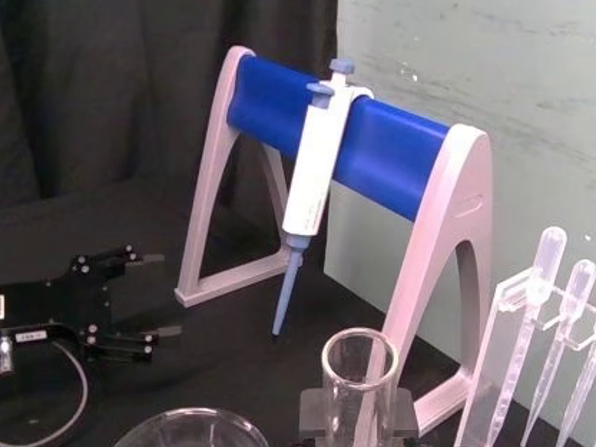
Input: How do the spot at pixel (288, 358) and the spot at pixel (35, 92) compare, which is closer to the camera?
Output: the spot at pixel (288, 358)
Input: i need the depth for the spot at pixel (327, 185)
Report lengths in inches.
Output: 17.6 in
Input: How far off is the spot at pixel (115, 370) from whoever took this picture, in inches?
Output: 21.4 in
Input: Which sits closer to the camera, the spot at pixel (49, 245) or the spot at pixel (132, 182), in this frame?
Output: the spot at pixel (49, 245)
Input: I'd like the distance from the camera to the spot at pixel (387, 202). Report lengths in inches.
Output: 16.3 in
